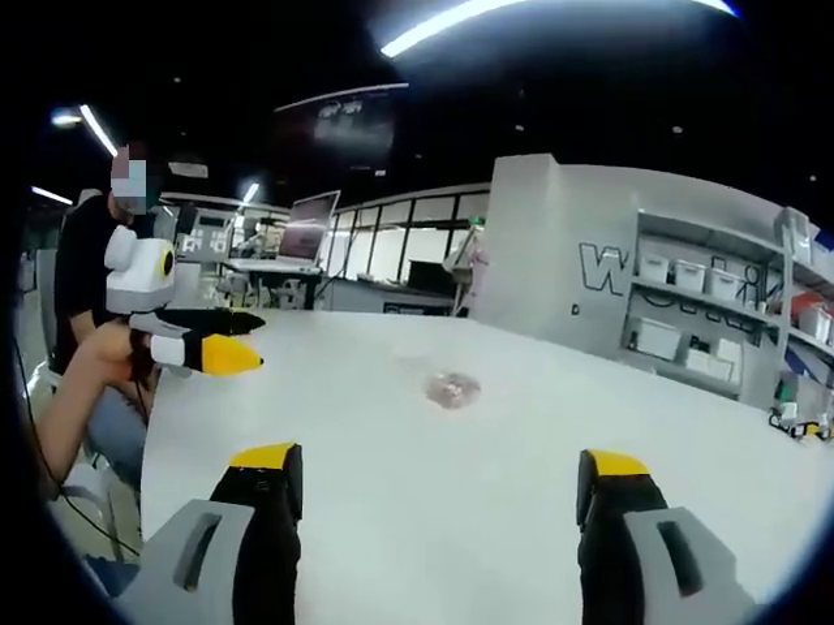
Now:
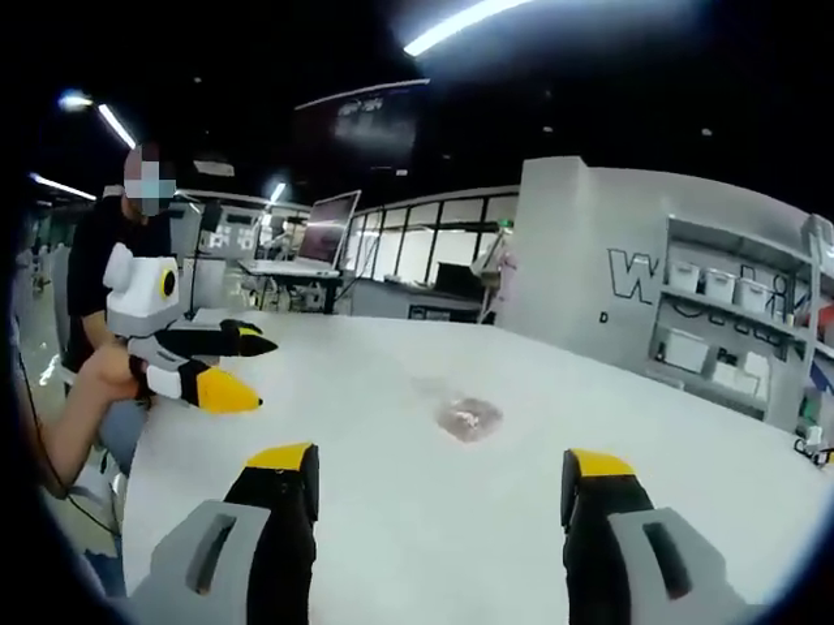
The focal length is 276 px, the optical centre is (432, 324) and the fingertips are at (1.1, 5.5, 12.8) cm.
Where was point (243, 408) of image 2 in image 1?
[246, 367]
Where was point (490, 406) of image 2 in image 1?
[470, 379]
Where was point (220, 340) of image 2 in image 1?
[216, 317]
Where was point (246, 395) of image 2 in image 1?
[249, 354]
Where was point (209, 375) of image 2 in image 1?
[213, 339]
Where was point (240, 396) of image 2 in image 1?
[243, 355]
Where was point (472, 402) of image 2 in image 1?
[455, 376]
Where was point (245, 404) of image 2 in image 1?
[248, 363]
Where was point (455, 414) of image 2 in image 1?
[440, 385]
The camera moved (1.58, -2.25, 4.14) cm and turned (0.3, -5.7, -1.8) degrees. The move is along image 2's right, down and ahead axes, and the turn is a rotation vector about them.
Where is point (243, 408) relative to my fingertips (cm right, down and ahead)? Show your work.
Match in image 1: (246, 367)
Lens distortion: too large to triangulate
Estimated depth: about 15.3 cm
Right of the camera: about -13.3 cm
Down from the camera: about 5.9 cm
Offset = (right, down, depth) - fingertips = (-13.3, 5.9, 15.3) - (1.1, 5.5, 12.8) = (-14.4, 0.4, 2.5) cm
Between the fingers? no
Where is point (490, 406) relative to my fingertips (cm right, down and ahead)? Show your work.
Match in image 1: (470, 379)
Lens distortion: too large to triangulate
Estimated depth: about 33.5 cm
Right of the camera: about 7.4 cm
Down from the camera: about 10.5 cm
Offset = (right, down, depth) - fingertips = (7.4, 10.5, 33.5) - (1.1, 5.5, 12.8) = (6.3, 5.0, 20.7) cm
Between the fingers? no
